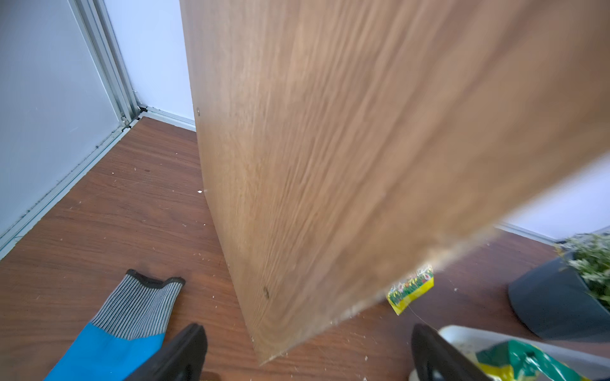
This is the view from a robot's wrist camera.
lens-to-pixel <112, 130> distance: 42.6 cm
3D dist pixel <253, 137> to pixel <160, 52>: 41.1 cm
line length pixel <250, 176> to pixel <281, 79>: 6.4 cm
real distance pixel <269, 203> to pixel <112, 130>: 50.2 cm
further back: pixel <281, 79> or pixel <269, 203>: pixel <269, 203>
